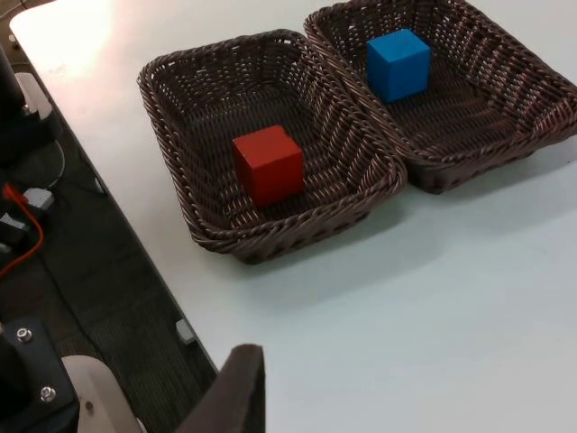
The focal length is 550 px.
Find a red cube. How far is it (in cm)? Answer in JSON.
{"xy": [267, 155], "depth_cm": 49.5}
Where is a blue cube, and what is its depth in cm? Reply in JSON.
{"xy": [398, 56], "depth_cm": 57.5}
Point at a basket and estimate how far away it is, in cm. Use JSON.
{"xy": [493, 105], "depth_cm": 60.0}
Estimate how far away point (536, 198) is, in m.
0.525
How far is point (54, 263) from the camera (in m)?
1.533
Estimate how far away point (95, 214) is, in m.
1.652
